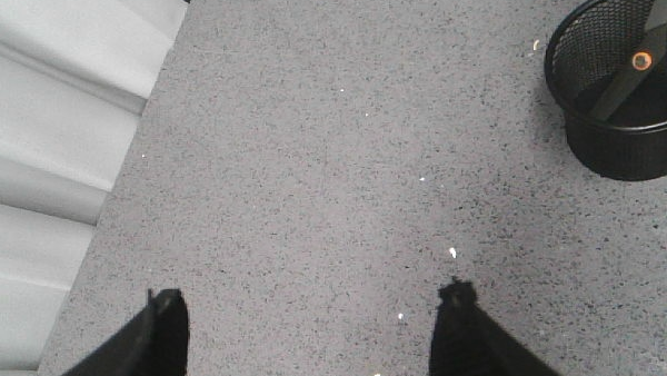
the scissors located at (x=650, y=51) horizontal side vs hand: Right.
the scissors located at (x=650, y=51) vert. offset from the gripper's centerline, wrist cam: 27 millimeters up.
the scissors located at (x=650, y=51) ahead of fingertips along the gripper's pointing direction: 222 millimeters.
